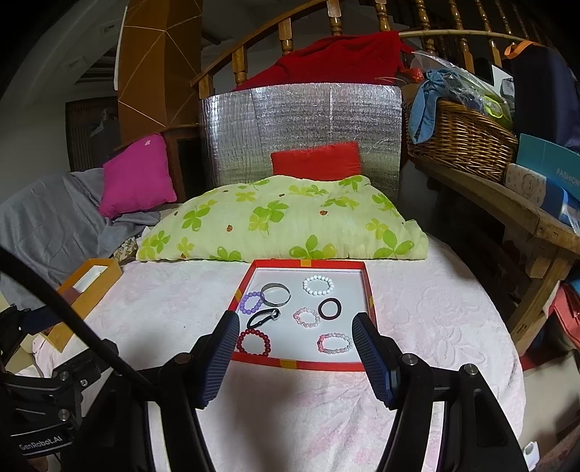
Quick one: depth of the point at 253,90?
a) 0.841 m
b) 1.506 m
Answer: a
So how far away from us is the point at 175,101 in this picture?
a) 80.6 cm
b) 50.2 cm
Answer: a
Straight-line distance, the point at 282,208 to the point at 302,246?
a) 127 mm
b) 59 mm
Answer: a
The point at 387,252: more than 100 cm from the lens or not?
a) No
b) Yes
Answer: a
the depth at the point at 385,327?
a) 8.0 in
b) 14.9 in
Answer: b
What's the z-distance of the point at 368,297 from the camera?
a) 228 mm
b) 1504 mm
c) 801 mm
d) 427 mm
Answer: d
